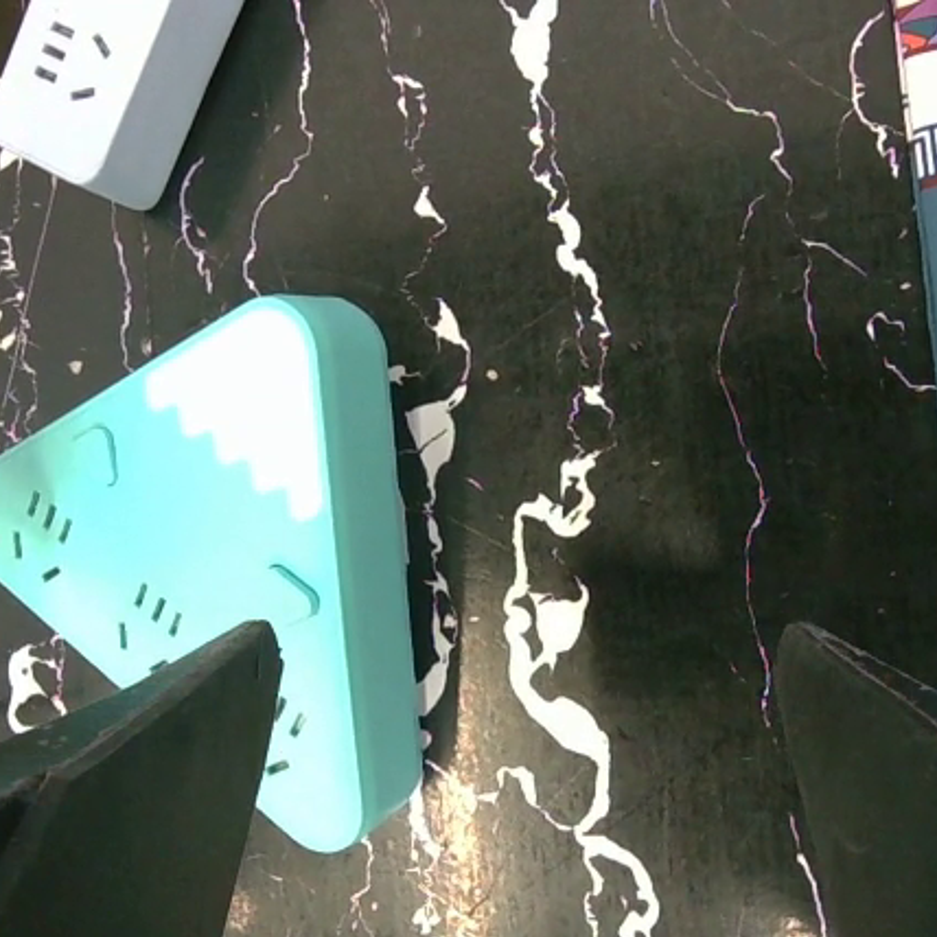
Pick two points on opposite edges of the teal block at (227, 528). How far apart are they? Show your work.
True span ≈ 12.6 cm
Edge pixels: (133, 375), (399, 805)
Apparent span = √((399 - 133)² + (805 - 375)²) = 506 px
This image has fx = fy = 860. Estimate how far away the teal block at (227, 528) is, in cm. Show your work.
Distance from the camera = focal length · true span / apparent span = 860 · 12.6 / 506 = 21.4 cm
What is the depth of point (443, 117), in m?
0.234
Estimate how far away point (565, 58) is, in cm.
22.5
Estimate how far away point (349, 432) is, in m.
0.198
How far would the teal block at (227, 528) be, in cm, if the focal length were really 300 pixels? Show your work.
Distance from the camera = focal length · true span / apparent span = 300 · 12.6 / 506 = 7.5 cm
